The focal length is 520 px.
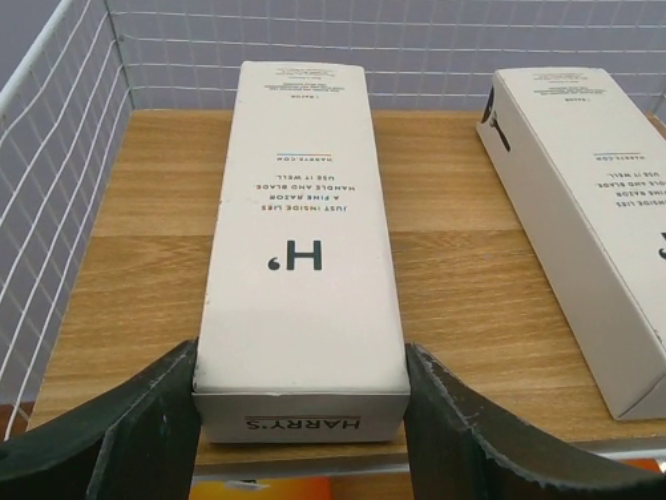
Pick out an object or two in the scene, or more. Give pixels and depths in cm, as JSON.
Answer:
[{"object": "shelf", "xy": [138, 248], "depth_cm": 20.2}]

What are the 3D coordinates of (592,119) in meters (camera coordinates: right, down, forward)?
(0.110, -0.055, 0.220)

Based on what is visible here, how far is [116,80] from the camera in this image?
0.249 m

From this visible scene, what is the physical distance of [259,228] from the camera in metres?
0.163

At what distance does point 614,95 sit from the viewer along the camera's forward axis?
0.234 m

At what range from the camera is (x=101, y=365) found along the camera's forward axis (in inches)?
6.50

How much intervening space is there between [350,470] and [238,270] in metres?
0.069

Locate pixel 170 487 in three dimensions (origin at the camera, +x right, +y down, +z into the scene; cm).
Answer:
(-3.5, 5.1, 10.8)

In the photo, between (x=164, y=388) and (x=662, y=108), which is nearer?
(x=164, y=388)

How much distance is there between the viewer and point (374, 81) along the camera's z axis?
10.80 inches

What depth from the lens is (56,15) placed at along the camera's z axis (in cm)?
18.7

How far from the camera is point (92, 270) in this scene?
192 mm

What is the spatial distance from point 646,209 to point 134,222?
0.636 ft

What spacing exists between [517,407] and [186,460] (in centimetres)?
10.2

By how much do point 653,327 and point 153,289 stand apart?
16.3cm

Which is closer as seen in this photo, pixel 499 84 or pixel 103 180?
pixel 103 180

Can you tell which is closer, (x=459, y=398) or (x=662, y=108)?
(x=459, y=398)

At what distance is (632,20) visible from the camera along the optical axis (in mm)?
259
